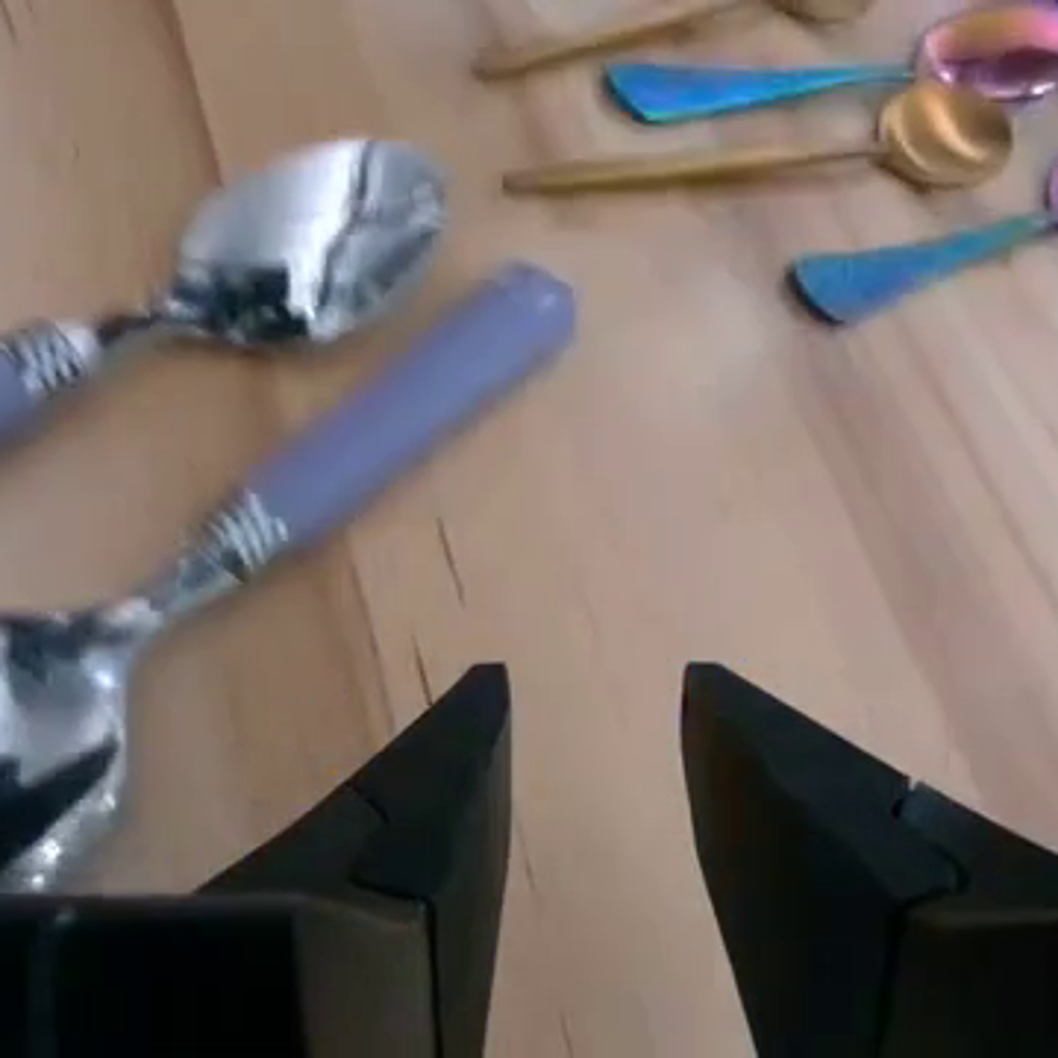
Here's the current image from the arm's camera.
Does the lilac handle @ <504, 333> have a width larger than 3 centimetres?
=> nope
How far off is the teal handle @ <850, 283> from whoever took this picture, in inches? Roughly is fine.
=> 10
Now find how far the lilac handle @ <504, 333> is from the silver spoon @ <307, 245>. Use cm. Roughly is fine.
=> 4
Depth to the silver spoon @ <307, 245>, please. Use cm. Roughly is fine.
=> 16
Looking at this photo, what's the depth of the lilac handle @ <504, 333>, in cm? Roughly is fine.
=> 18
